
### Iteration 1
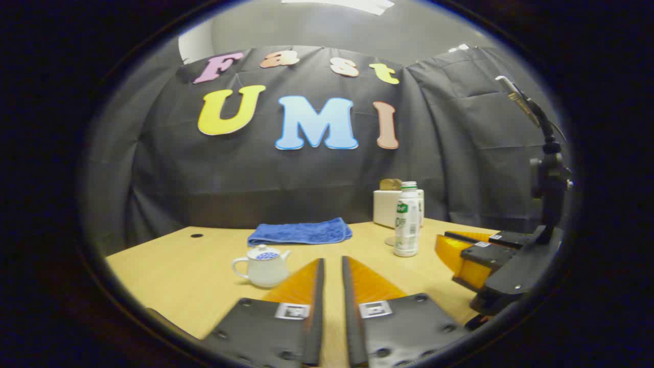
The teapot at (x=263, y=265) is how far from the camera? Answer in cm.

Roughly 22.1 centimeters.

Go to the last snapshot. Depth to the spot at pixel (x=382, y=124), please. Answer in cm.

75.9 centimeters, roughly.


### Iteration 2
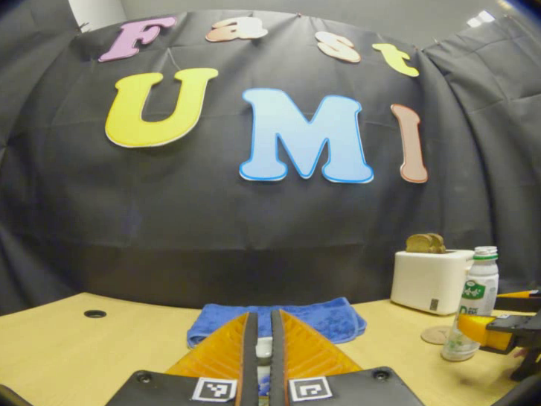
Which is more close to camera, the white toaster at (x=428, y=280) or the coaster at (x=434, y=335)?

The coaster, it seems.

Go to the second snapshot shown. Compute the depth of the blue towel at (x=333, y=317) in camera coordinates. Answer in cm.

I'd estimate 42.8 centimeters.

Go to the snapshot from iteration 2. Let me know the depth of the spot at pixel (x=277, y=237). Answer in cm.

Looks like 57.7 centimeters.

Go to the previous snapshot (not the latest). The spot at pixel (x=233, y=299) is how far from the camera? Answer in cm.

About 18.2 centimeters from the camera.

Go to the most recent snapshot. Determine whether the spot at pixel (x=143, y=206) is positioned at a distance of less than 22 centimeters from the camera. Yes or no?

no

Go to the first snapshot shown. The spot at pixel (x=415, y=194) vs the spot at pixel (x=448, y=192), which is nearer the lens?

That's the spot at pixel (x=415, y=194).

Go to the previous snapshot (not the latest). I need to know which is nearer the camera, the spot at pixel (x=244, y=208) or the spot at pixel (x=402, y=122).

Should be the spot at pixel (x=244, y=208).

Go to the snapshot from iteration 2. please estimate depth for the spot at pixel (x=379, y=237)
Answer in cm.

The camera is 60.1 centimeters from the spot at pixel (x=379, y=237).

